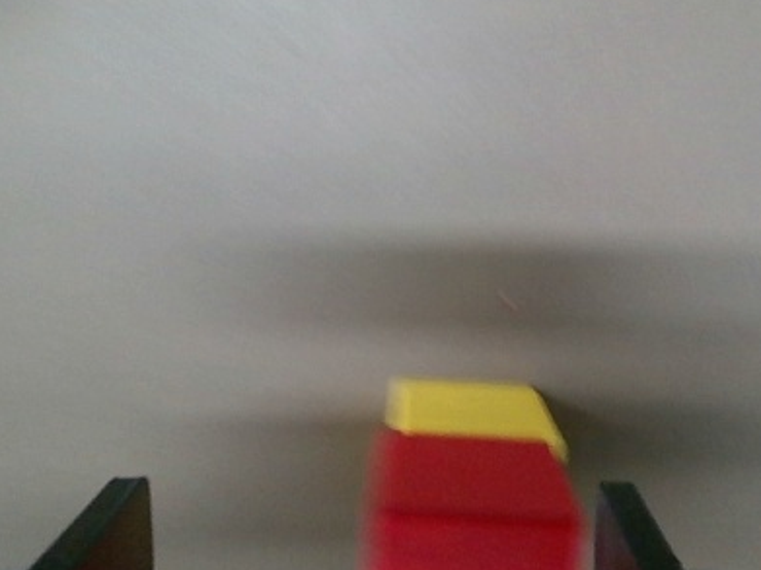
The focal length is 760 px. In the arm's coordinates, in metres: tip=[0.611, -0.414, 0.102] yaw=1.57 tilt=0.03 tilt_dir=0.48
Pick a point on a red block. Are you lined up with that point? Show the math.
Red block: at (475, 520)
Spot straight below the gripper: (389, 355)
Error right in the picture ≈ 0.022 m
Error up in the picture ≈ -0.010 m
Picture right, in the arm's axes = (cos(yaw), sin(yaw)) = (cos(1.57), sin(1.57)) = (0.001, 1.000)
Picture up, in the arm's axes = (-sin(yaw), cos(yaw)) = (-1.000, 0.001)
Move = error right × picture right + error up × picture up = 0.022 × (0.001, 1.000) + (-0.010) × (-1.000, 0.001) = (0.010, 0.022) m
Goal = tip + move = (0.611, -0.414) + (0.010, 0.022) = (0.621, -0.392) m
Length of the move = √(0.010² + 0.022²) = 0.024 m
Lined up (within 0.02 m)? 0.024 ≥ 0.02, so no
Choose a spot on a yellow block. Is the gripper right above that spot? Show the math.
Yellow block: at (423, 407)
Spot straight below the gripper: (389, 355)
Error right in the picture ≈ 0.011 m
Error up in the picture ≈ -0.010 m
Picture right, in the arm's axes = (cos(yaw), sin(yaw)) = (cos(1.57), sin(1.57)) = (0.001, 1.000)
Picture up, in the arm's axes = (-sin(yaw), cos(yaw)) = (-1.000, 0.001)
Move = error right × picture right + error up × picture up = 0.011 × (0.001, 1.000) + (-0.010) × (-1.000, 0.001) = (0.010, 0.011) m
Goal = tip + move = (0.611, -0.414) + (0.010, 0.011) = (0.621, -0.403) m
Length of the move = √(0.010² + 0.011²) = 0.015 m
Lined up (within 0.02 m)? 0.015 < 0.02, so yes
